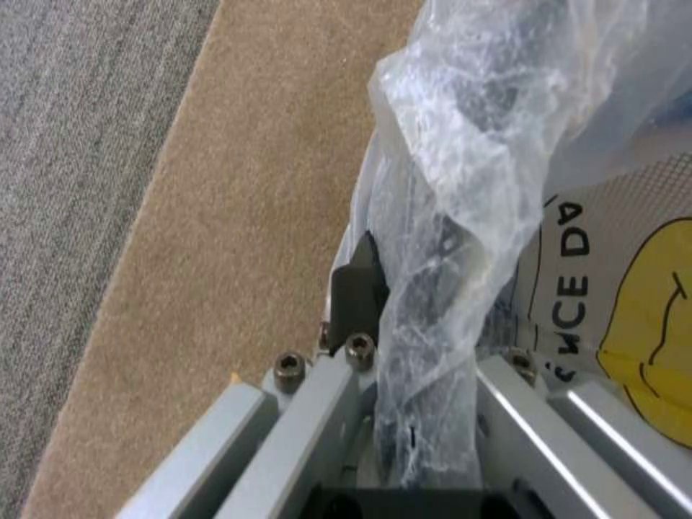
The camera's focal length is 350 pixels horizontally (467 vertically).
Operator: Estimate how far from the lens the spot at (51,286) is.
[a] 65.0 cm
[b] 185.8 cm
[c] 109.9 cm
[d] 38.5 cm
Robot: d
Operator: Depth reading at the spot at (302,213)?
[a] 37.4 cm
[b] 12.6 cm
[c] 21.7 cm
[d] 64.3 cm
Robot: a
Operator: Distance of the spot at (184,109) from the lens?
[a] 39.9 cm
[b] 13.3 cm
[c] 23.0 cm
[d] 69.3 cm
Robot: a
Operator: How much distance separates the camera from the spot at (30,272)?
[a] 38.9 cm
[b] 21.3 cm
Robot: a
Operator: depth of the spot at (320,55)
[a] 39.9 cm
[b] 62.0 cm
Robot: a
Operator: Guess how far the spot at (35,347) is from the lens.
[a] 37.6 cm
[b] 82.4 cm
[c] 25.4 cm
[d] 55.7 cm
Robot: a
